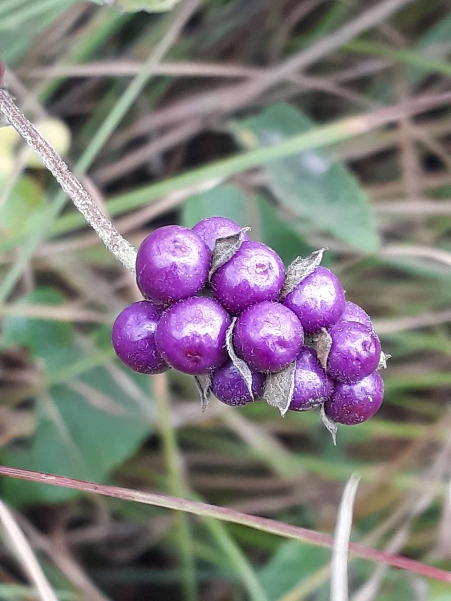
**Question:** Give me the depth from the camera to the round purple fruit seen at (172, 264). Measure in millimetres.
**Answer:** approximately 53 millimeters

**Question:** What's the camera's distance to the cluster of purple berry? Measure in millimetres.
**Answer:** approximately 53 millimeters

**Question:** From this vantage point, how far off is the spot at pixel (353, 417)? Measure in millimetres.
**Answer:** approximately 55 millimeters

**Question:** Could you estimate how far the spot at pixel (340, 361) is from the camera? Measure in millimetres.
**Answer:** approximately 54 millimeters

